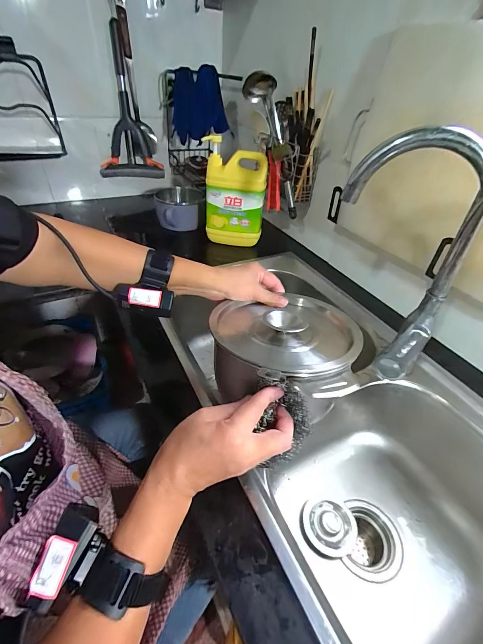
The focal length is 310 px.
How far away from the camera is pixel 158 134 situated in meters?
1.01

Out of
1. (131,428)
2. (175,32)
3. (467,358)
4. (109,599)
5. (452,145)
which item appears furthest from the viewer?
(175,32)

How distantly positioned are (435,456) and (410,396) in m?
0.18

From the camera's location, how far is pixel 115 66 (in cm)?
82.7

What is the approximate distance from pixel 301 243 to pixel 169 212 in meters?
0.38

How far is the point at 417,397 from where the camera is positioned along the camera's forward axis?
20.17 inches

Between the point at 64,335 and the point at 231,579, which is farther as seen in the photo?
the point at 64,335

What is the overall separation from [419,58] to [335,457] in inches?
27.88

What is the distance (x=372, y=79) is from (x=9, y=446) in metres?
0.83

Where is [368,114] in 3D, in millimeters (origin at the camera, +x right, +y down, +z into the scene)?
(242, -394, 588)

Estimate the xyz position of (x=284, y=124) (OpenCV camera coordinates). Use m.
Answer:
(0.108, -0.493, 0.772)

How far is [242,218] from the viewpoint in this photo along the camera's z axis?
0.78 m

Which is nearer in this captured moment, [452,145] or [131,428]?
[452,145]

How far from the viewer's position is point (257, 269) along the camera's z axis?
0.47 metres

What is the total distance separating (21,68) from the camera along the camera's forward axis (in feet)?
2.46

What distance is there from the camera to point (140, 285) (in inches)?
16.02

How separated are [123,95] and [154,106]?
0.10 meters

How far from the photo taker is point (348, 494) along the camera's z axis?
0.57 meters

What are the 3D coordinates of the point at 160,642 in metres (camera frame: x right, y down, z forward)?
(-0.160, 0.635, 0.614)

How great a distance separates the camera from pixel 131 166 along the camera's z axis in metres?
0.99

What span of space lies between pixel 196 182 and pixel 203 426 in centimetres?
90.3

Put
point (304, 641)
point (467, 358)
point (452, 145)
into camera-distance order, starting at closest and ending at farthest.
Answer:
point (304, 641), point (452, 145), point (467, 358)

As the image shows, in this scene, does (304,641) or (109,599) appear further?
(304,641)
